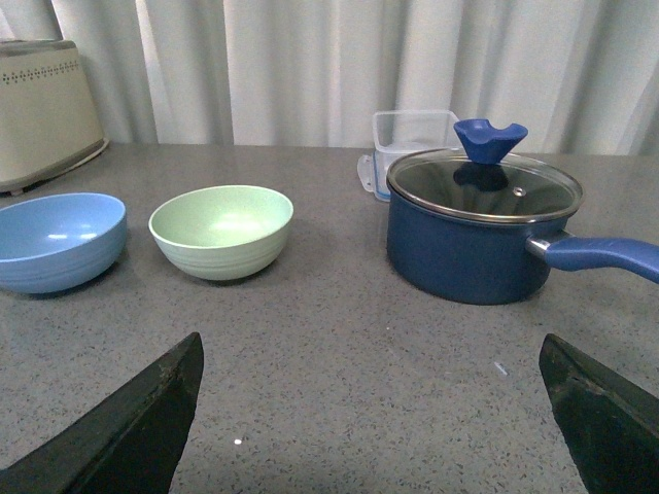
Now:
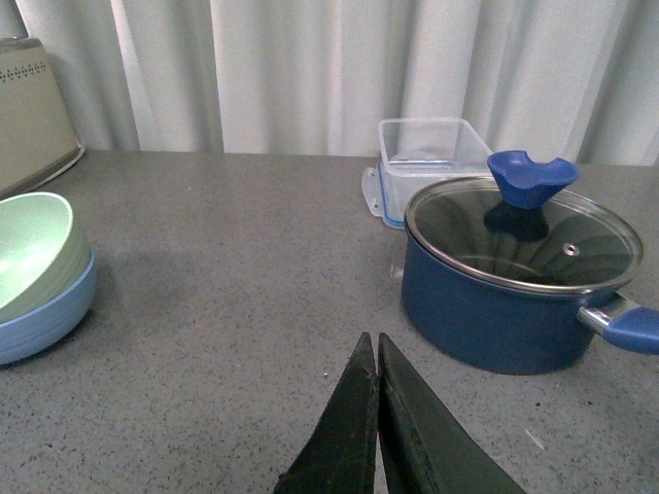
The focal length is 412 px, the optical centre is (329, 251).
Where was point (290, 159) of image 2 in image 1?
[294, 150]
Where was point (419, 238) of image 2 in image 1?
[398, 188]
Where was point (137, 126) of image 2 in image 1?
[156, 120]
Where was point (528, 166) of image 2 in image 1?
[489, 129]
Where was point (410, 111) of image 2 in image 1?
[402, 106]
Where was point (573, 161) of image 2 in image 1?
[554, 151]
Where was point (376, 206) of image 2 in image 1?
[369, 184]
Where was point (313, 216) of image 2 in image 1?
[313, 193]
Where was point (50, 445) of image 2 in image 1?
[93, 347]
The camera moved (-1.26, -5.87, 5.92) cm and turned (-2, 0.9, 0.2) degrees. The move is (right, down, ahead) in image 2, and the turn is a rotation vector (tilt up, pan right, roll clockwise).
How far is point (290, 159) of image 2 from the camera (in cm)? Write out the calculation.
Same point in image 1: (294, 150)
Lens distortion: small
Without the rotation = (294, 150) rotated by (2, -0.9, -0.2) degrees = (287, 135)
Parallax in y = 135 - 159 = -24 px
Pixels from centre = 135 - 251 = -116 px
Depth = (focal length * move down - pixels from centre * move ahead) / parallax = (412 * (-5.87) - (-116) * 5.92) / (-24) = (-2418.44 - (-686.72)) / (-24) = -1731.72 / (-24) = 72.2 cm
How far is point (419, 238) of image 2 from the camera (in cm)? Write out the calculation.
Same point in image 1: (398, 188)
Lens distortion: small
Without the rotation = (398, 188) rotated by (2, -0.9, -0.2) degrees = (392, 173)
Parallax in y = 173 - 238 = -65 px
Pixels from centre = 173 - 251 = -78 px
Depth = (focal length * move down - pixels from centre * move ahead) / parallax = (412 * (-5.87) - (-78) * 5.92) / (-65) = (-2418.44 - (-461.76)) / (-65) = -1956.68 / (-65) = 30.1 cm
